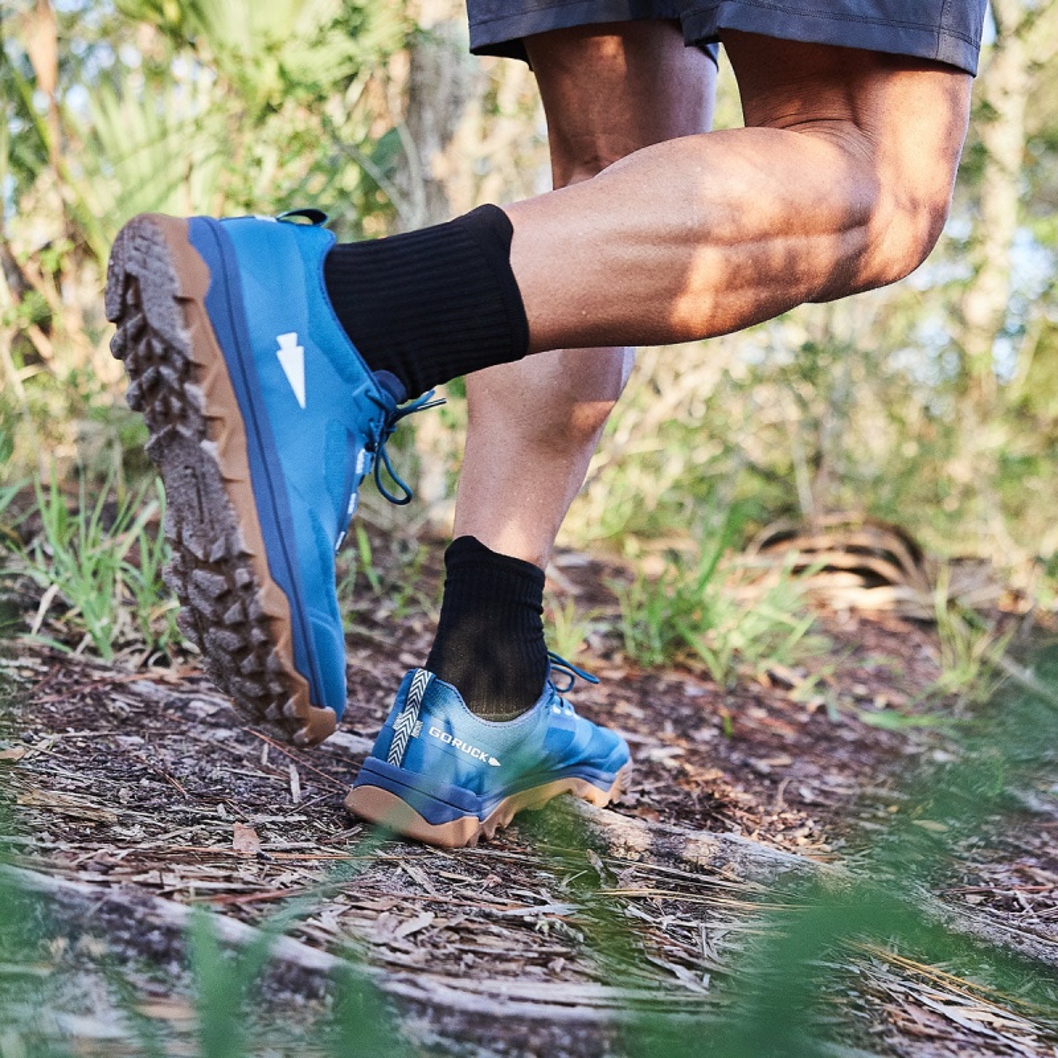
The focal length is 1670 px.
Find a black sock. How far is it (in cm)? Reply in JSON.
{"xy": [431, 299], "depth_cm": 92.4}
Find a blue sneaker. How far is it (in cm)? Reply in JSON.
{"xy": [253, 445], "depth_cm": 90.1}
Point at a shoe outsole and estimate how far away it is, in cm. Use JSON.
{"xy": [205, 476], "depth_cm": 89.0}
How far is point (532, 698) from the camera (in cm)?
109.4
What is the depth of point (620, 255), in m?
0.922
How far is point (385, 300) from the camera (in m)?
0.929
